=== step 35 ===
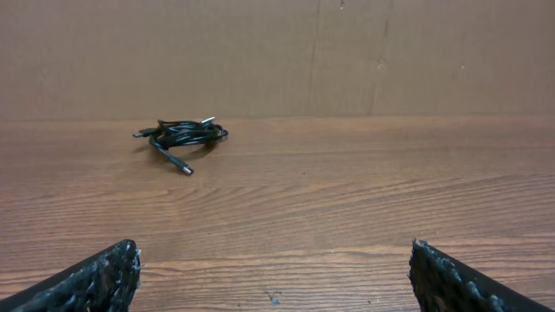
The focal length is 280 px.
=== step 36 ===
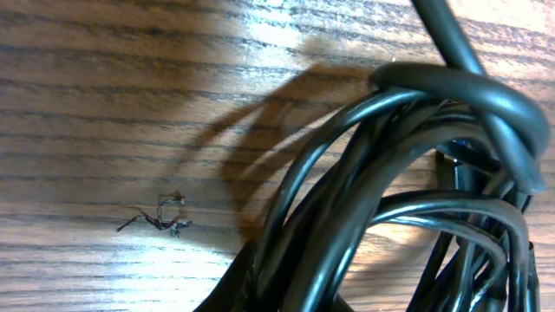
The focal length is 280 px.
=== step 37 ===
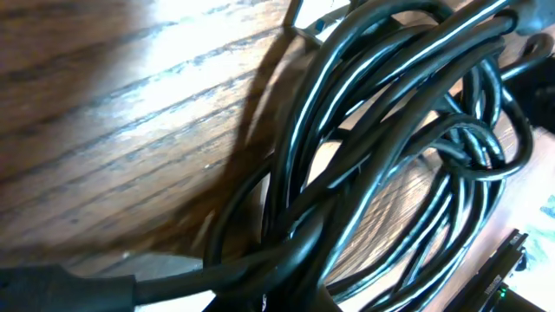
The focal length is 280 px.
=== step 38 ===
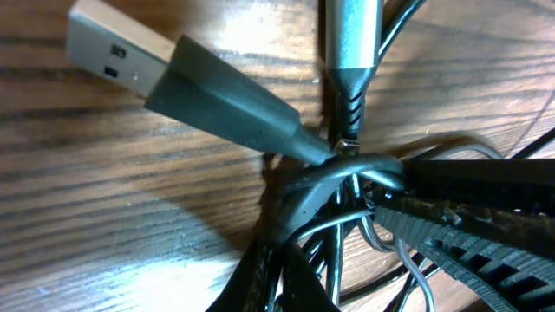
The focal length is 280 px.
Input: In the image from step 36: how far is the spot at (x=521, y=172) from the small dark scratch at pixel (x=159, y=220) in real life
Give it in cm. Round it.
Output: 9
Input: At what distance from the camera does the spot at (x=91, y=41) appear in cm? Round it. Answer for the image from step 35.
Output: 51
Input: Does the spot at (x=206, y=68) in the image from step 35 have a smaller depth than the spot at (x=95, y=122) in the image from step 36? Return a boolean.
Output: false
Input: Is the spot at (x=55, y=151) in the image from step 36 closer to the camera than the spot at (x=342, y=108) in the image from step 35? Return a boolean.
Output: true
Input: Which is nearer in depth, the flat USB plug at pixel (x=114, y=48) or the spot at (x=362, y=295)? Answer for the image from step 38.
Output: flat USB plug at pixel (x=114, y=48)
